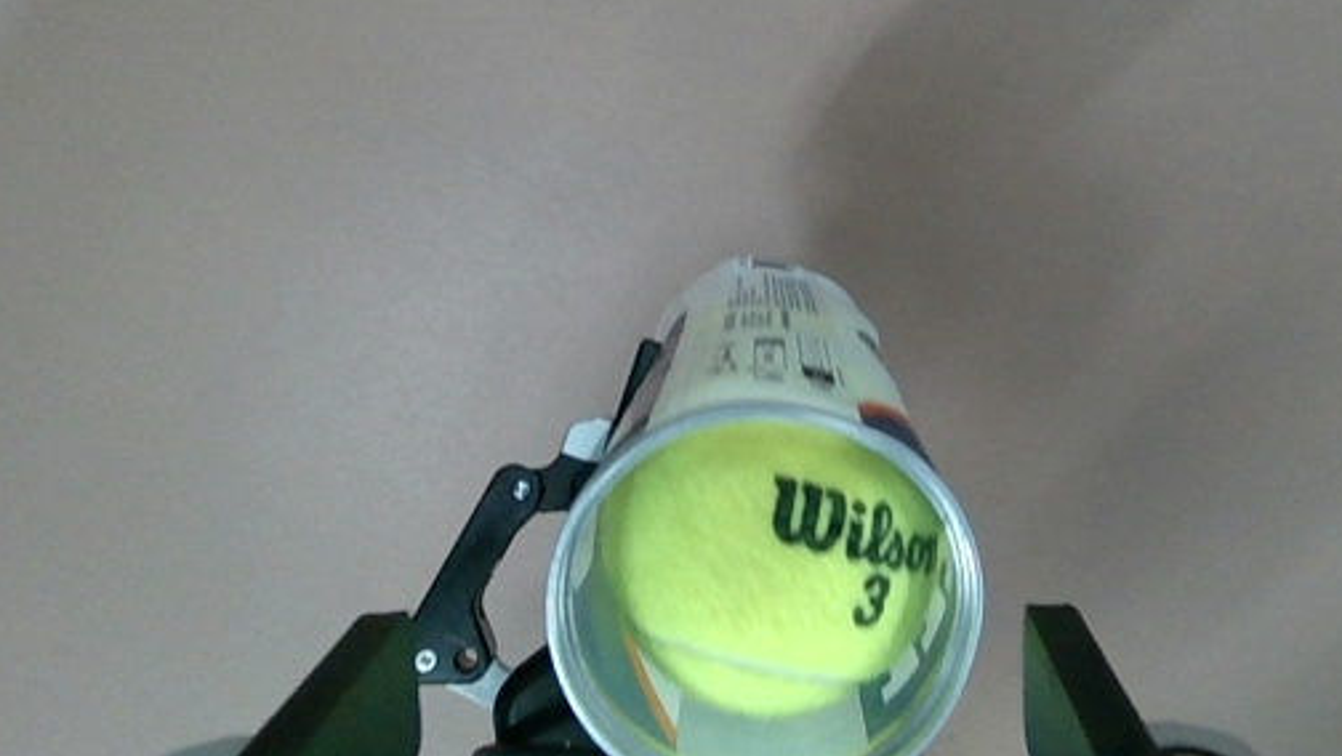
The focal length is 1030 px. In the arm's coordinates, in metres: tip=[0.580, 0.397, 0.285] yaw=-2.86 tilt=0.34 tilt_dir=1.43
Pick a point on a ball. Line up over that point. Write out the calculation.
Ball: at (760, 584)
Where the gripper would land: (755, 495)
Error right in the image: about 0.002 m
Error up in the image: about -0.016 m
Image right, in the arm's axes = (cos(yaw), sin(yaw)) = (cos(-2.86), sin(-2.86)) = (-0.961, -0.278)
Image up, in the arm's axes = (-sin(yaw), cos(yaw)) = (0.278, -0.961)
Move = error right * image right + error up * image up = 0.002 * (-0.961, -0.278) + (-0.016) * (0.278, -0.961) = (-0.006, 0.015) m
Target = tip + move = (0.580, 0.397) + (-0.006, 0.015) = (0.574, 0.412) m
Distance to move = sqrt((-0.006)^2 + 0.015^2) = 0.016 m
Lined up already (within 0.02 m)? 0.016 < 0.02, so yes
